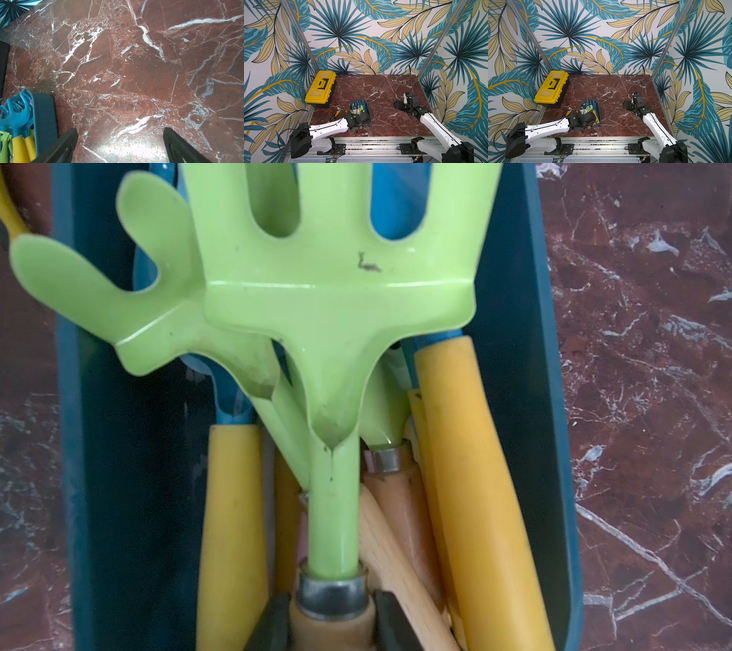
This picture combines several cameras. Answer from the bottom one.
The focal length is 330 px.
Gripper needs to go left or right to reach the storage box at [103, 479]? Tell me briefly.
=> The storage box at [103, 479]? left.
How much should the hand move up or down, in its own frame, to line up with the storage box at [103, 479]? Tell me briefly.
=> 0.026 meters up in the tool frame.
What is the forward (approach-axis) distance from the jaw tips to the storage box at [103, 479]? Tell me briefly.
=> Around 0.021 meters forward.
